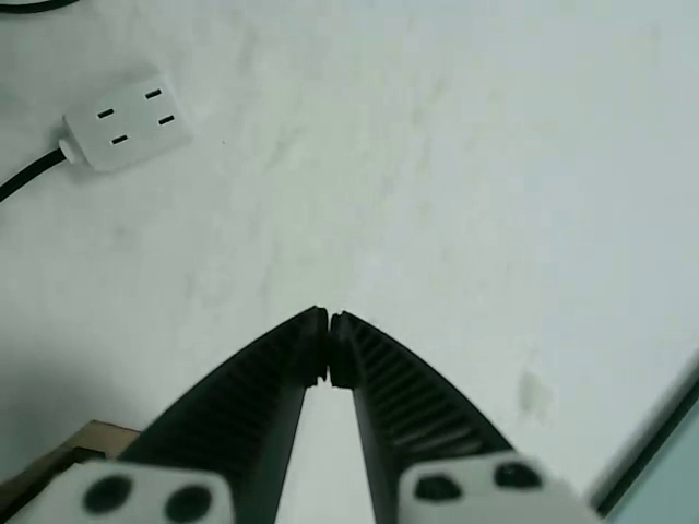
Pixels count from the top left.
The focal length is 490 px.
**How far is point (301, 179) from point (115, 441)? In centimeters, please.**
15.5 cm

**Between point (114, 237) and point (454, 200), what's closest to the camera?**
point (114, 237)

**Who's farther from the camera here, point (115, 441) or point (591, 358)?**
point (591, 358)

**I need the actual distance from point (591, 358) to point (114, 237), not the on-screen one. In centimeters, please.**
27.6 cm

**Determine whether point (301, 179) is located at a distance greater than 50 cm from the camera. True or false?**
false

